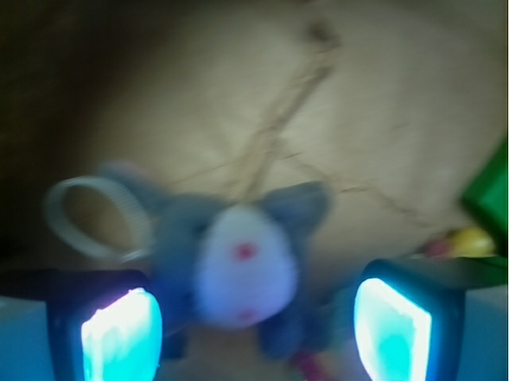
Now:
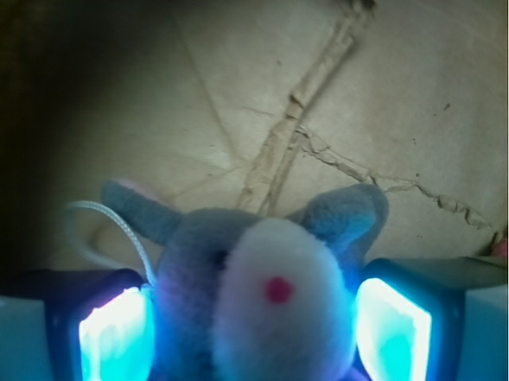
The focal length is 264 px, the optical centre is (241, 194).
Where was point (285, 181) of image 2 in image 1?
[264, 178]
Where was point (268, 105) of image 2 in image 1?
[254, 115]
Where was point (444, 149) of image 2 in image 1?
[396, 160]
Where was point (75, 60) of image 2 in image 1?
[97, 66]
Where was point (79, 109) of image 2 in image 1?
[98, 108]
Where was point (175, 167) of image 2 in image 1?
[175, 161]
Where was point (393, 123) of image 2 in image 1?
[355, 136]
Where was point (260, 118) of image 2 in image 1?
[247, 126]
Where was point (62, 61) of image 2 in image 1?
[85, 66]
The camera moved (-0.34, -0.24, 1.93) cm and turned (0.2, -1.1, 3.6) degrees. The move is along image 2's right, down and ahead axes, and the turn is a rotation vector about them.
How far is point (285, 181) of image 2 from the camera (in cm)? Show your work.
Match in image 1: (264, 178)
Lens distortion: small
With the camera's turn undone = (264, 178) rotated by (-0.2, 1.1, -3.6) degrees = (268, 177)
Parallax in x = 268 − 285 = -17 px
Pixels from centre = 268 − 241 = 27 px
Depth = (focal length × move right − pixels from centre × move ahead) ÷ parallax = (264 × (-0.34) − 27 × 1.93) ÷ (-17) = (-89.76 − 52.11) ÷ (-17) = -141.87 ÷ (-17) = 8.3 cm
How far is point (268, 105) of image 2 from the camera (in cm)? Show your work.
Match in image 1: (254, 115)
Lens distortion: small
With the camera's turn undone = (254, 115) rotated by (-0.2, 1.1, -3.6) degrees = (254, 115)
Parallax in x = 254 − 268 = -14 px
Pixels from centre = 254 − 241 = 13 px
Depth = (focal length × move right − pixels from centre × move ahead) ÷ parallax = (264 × (-0.34) − 13 × 1.93) ÷ (-14) = (-89.76 − 25.09) ÷ (-14) = -114.85 ÷ (-14) = 8.2 cm
